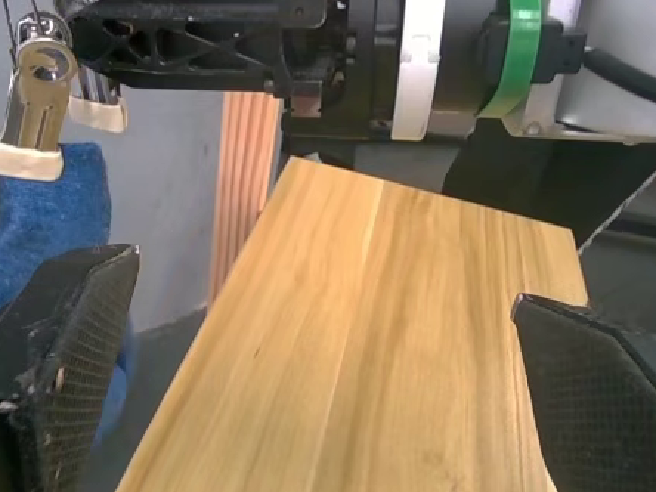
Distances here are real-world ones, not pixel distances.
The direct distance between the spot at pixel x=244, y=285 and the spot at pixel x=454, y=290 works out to 16.6 centimetres.
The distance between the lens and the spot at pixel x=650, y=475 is 7.0 centimetres.
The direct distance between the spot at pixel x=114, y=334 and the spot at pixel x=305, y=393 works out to 30.4 centimetres.
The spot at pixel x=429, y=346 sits 41.8 centimetres from the camera.
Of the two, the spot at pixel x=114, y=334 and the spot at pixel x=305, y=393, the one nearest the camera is the spot at pixel x=114, y=334.
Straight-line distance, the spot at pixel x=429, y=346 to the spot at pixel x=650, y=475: 35.2 centimetres.
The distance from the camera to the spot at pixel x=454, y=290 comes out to 46.4 centimetres.
